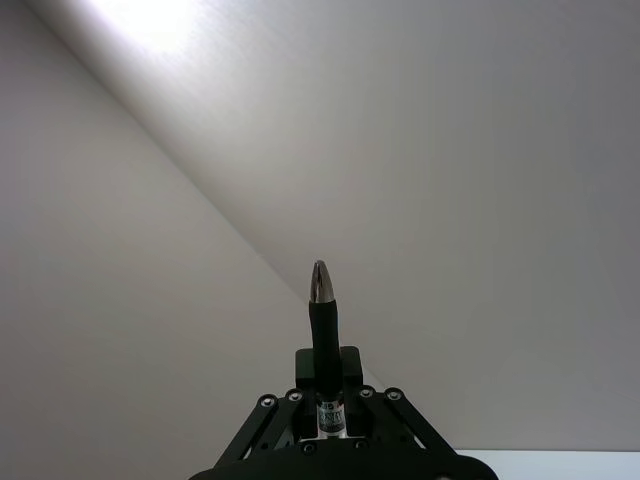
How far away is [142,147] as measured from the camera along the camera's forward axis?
1042 millimetres

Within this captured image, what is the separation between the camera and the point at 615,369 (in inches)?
16.17

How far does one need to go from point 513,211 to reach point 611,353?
0.18 m

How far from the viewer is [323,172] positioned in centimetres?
57.9

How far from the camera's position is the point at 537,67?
0.975 feet

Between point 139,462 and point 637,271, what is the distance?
0.82 metres

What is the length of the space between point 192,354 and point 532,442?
649 mm

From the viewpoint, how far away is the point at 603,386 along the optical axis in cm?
43.6

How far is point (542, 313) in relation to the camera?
437 mm

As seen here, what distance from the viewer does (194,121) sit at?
0.80 metres

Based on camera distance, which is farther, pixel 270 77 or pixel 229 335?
pixel 229 335

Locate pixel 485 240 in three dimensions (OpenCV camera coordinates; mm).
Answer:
(186, 0, 434)

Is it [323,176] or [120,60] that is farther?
[120,60]

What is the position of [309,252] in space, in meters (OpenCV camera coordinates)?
(-0.016, 0.024, 0.767)

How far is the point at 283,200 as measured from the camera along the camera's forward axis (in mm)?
722

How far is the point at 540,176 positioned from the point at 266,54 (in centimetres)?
36.3

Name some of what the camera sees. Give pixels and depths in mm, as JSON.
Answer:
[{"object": "pen", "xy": [322, 311], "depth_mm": 156}]

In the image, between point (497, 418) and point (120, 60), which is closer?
point (497, 418)
